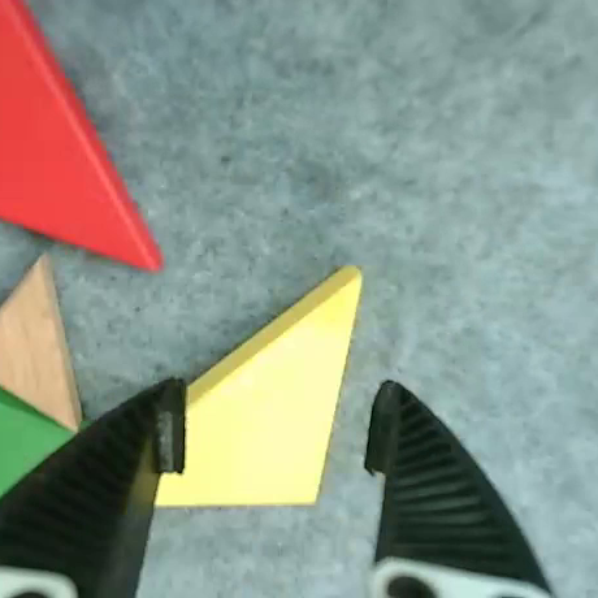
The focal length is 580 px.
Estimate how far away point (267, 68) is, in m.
0.12
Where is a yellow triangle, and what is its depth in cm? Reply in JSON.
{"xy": [260, 410], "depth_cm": 14.5}
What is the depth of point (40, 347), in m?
0.14
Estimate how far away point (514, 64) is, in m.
0.12
